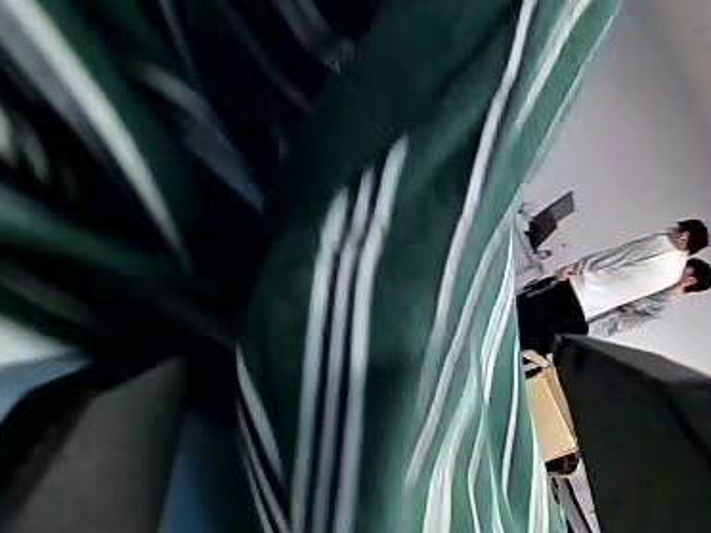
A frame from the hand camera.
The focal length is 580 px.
front-most of the point at [35, 472], the point at [92, 79] - The point at [35, 472].
front-most of the point at [25, 77], the point at [683, 444] - The point at [683, 444].
the point at [35, 472] ↔ the point at [683, 444] distance - 2.8 in.
camera range to the point at [352, 281] - 3.2 in.
camera depth of the point at [369, 405] - 3.1 in.
the point at [396, 195] camera depth - 3.2 in.
spatial distance the point at [352, 281] to the point at [92, 79] - 2.0 in.
